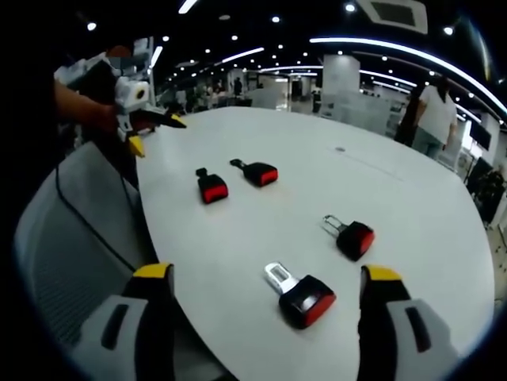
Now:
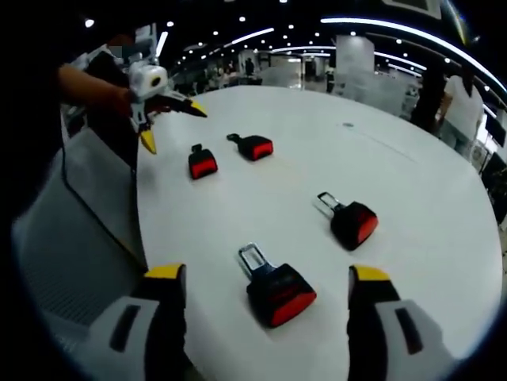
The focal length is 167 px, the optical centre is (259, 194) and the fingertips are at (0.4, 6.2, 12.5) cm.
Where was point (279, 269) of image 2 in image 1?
[303, 280]
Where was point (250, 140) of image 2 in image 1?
[255, 167]
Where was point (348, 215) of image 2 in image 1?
[351, 233]
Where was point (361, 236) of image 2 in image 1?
[362, 249]
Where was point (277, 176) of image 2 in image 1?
[284, 201]
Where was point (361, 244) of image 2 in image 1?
[362, 255]
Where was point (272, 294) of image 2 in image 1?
[301, 300]
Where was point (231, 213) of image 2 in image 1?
[249, 235]
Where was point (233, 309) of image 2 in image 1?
[265, 318]
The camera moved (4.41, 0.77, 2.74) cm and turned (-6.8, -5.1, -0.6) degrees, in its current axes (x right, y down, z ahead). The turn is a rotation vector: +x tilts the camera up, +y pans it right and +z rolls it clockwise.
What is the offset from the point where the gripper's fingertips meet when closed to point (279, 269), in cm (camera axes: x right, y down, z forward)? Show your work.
Same point in image 1: (303, 280)
Lens distortion: too large to triangulate
Depth by eye ≈ 13.6 cm
Right of the camera ≈ 1.8 cm
Down from the camera ≈ 6.6 cm
Offset = (right, down, depth) − fingertips = (1.8, 6.6, 13.6) − (0.4, 6.2, 12.5) = (1.4, 0.4, 1.1) cm
Between the fingers? maybe
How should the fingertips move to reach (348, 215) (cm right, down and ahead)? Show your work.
Same point in image 1: (351, 233)
Lens distortion: too large to triangulate
Depth by eye ≈ 16.5 cm
Right of the camera ≈ 10.0 cm
Down from the camera ≈ 2.4 cm
Offset = (right, down, depth) − fingertips = (10.0, 2.4, 16.5) − (0.4, 6.2, 12.5) = (9.6, -3.8, 4.0) cm
Between the fingers? no
